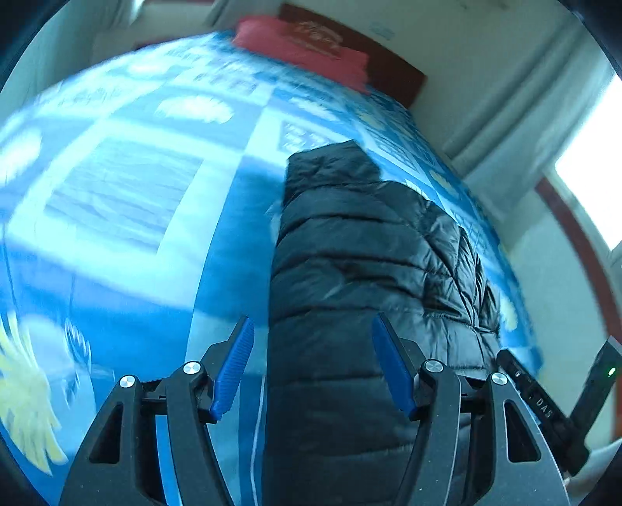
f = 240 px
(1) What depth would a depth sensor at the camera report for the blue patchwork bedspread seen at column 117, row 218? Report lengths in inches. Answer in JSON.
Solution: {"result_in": 6.2}
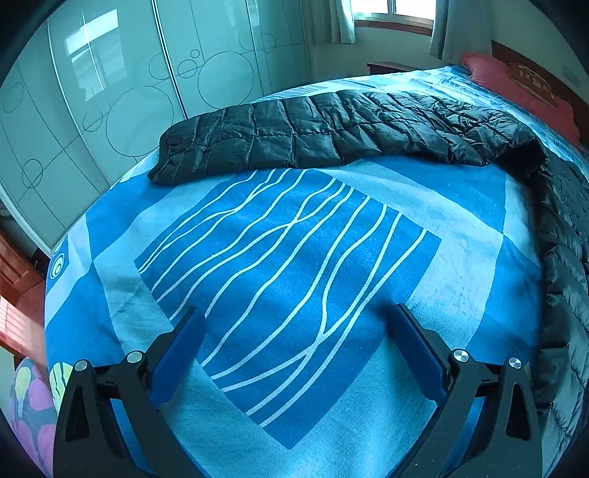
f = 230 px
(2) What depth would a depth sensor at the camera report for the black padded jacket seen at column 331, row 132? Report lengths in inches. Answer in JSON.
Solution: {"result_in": 7.7}
